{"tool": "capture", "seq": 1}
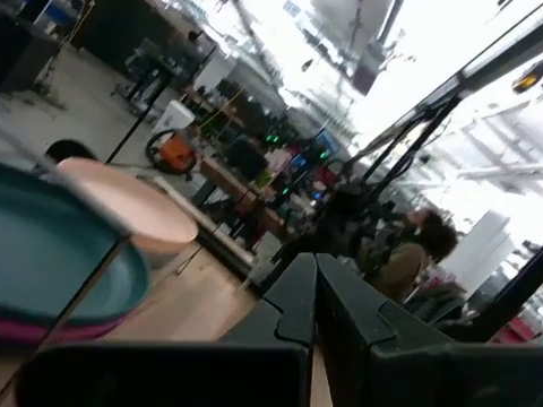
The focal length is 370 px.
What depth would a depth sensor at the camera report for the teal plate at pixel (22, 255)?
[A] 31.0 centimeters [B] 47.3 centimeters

A

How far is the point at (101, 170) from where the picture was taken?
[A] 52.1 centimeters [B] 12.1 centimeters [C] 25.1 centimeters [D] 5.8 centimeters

A

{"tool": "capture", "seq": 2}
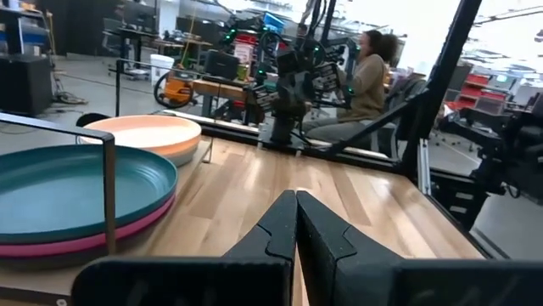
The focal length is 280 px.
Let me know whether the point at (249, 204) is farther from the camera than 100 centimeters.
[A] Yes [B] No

B

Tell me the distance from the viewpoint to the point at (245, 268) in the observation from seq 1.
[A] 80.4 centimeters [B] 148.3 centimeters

A

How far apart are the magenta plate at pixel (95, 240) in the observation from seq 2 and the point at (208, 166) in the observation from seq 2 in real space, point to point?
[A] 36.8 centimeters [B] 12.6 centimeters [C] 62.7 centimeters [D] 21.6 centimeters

A

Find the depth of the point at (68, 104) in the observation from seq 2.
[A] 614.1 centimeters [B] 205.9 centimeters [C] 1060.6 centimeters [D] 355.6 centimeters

D

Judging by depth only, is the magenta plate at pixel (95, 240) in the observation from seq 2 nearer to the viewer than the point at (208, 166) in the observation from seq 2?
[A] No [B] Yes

B

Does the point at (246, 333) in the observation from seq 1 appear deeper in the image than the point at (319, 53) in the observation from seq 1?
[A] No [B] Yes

A

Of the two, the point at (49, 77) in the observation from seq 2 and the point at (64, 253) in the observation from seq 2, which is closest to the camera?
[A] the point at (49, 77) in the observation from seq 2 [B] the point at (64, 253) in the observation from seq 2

B

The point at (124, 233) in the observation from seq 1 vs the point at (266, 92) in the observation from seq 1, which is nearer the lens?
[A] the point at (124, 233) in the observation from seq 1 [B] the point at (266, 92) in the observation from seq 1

A

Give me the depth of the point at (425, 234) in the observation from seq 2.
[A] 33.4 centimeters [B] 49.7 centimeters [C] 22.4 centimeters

B

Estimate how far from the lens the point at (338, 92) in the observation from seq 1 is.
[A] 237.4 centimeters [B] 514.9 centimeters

B

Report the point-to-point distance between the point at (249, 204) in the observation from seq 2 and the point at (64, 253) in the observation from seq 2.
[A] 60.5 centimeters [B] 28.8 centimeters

B

